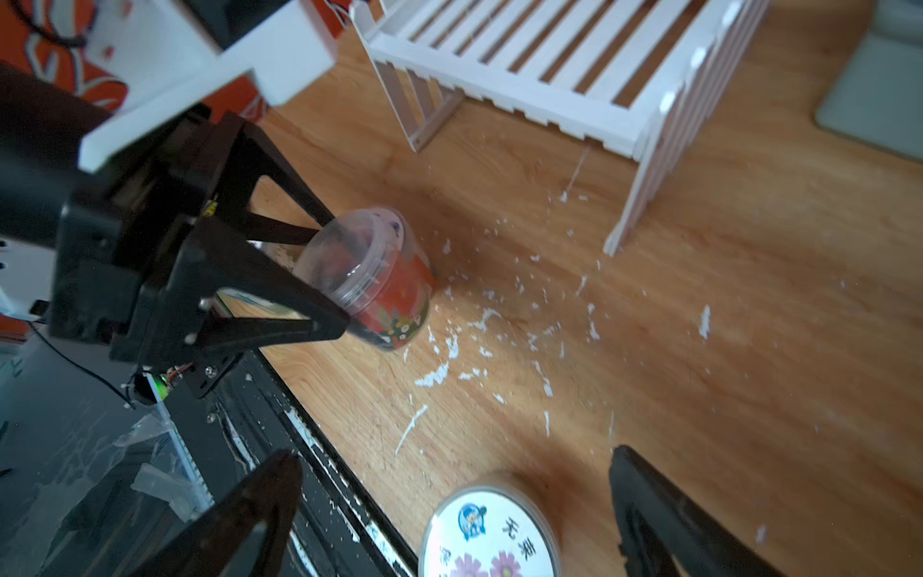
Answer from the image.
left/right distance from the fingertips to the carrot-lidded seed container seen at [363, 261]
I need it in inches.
Left: 2.0in

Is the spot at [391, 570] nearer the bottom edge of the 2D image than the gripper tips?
Yes

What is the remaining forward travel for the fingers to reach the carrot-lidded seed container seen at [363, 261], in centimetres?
10.1cm

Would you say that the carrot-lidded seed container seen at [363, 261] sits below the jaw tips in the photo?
No

